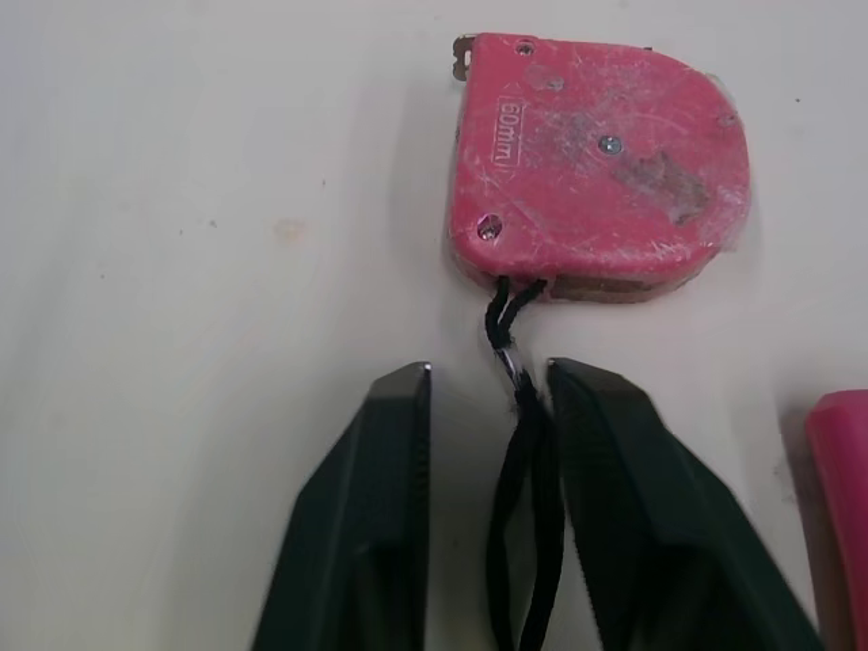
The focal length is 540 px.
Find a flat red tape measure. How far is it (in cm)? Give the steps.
Pixel: (597, 163)
Edge pixels: (454, 162), (751, 179)
Apparent size = √((751 − 454)² + (179 − 162)²) = 297 px
Physical size ≈ 5.9 cm
Depth = focal length × physical size / apparent size = 540 × 5.9 / 297 = 10.7 cm
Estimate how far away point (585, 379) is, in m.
0.083
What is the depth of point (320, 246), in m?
0.118
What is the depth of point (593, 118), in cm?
11.0
